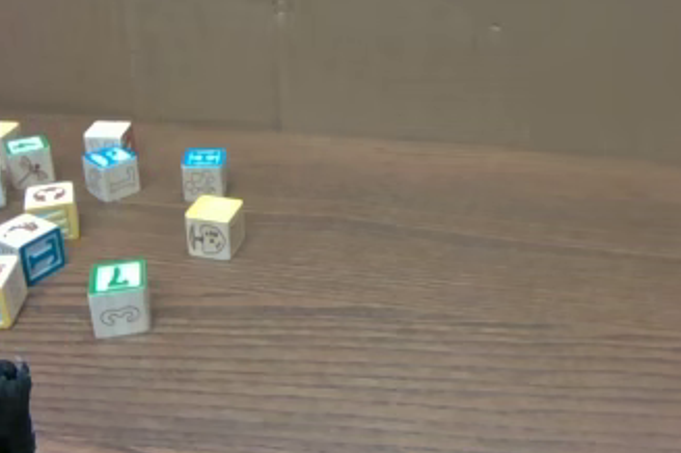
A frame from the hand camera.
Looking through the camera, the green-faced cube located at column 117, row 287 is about 36.8 cm away.
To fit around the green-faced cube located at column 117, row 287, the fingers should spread 3.1 cm.
